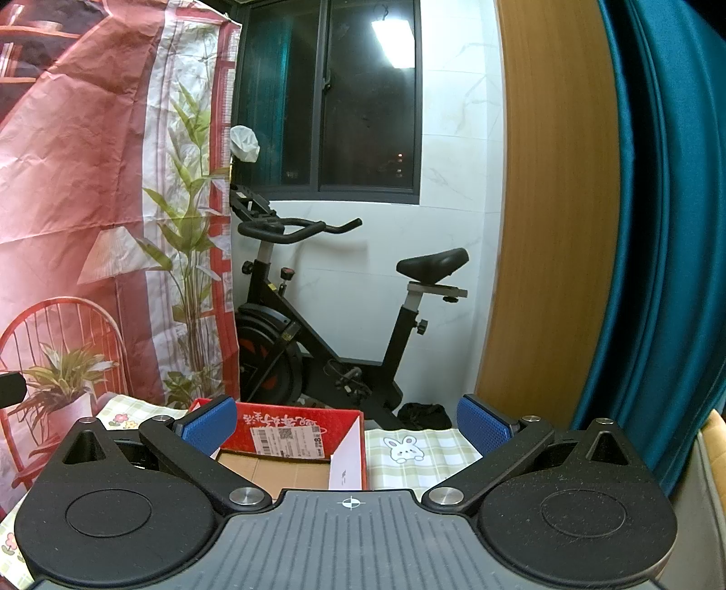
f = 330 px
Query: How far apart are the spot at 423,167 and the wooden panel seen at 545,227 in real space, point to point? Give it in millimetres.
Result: roughly 771 millimetres
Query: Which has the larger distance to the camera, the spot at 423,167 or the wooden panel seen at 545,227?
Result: The spot at 423,167 is further away.
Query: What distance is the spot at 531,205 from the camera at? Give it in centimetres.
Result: About 65.8 centimetres.
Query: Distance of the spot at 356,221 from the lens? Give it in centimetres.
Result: It's roughly 133.8 centimetres from the lens.
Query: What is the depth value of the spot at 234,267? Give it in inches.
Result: 53.6 inches, roughly.
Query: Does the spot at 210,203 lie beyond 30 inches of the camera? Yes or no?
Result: yes
